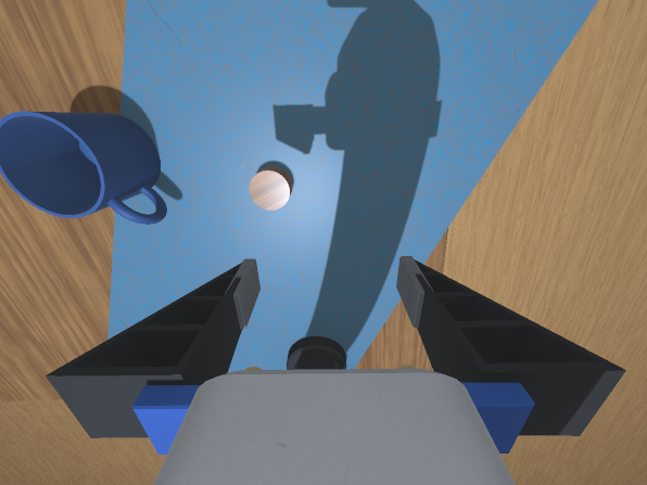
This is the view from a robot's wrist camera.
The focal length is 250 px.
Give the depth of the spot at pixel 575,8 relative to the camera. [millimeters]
I'd say 209 mm.
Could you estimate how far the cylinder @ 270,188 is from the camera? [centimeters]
It's 26.0 cm away.
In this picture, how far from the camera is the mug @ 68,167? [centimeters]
I'd say 25.2 cm.
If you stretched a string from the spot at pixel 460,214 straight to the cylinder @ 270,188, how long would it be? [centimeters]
95.7 cm or so.
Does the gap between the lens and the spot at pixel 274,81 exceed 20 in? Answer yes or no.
No.
